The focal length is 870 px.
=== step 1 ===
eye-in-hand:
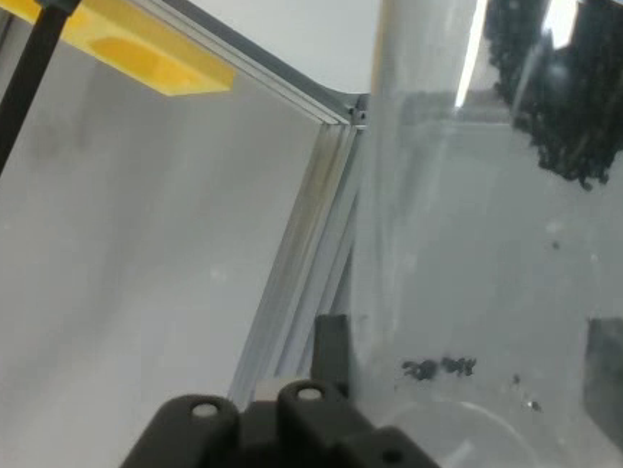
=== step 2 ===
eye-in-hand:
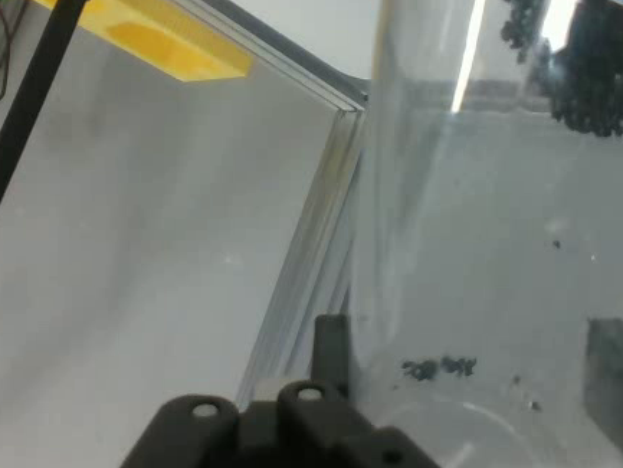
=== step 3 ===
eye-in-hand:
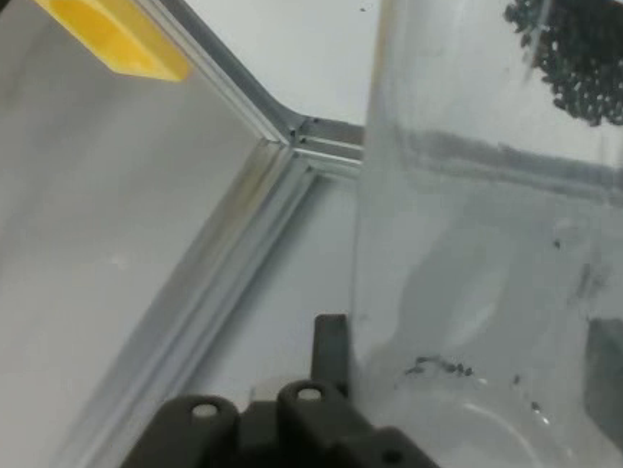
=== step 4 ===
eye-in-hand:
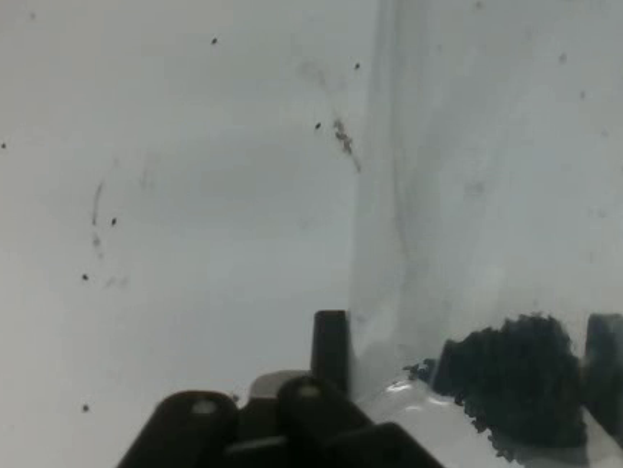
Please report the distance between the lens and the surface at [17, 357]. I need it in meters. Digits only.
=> 0.37
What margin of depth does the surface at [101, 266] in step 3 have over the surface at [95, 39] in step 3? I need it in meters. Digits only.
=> 0.21
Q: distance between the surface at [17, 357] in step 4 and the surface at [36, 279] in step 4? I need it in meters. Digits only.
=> 0.04
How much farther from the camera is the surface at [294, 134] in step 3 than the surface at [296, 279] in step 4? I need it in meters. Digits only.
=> 0.67
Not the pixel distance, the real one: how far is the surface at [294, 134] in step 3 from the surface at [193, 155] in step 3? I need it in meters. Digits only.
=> 0.26
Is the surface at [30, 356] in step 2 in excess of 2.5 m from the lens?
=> no
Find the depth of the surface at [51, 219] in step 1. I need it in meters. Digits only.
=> 1.57
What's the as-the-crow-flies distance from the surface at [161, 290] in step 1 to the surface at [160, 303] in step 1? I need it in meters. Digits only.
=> 0.02
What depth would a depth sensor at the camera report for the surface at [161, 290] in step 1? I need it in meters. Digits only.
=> 1.30
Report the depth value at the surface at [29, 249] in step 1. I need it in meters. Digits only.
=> 1.58
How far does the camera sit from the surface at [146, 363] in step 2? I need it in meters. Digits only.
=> 1.27
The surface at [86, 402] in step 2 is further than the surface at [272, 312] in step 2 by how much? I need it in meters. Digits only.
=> 0.33
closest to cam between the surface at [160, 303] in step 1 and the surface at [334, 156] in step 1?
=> surface at [334, 156] in step 1
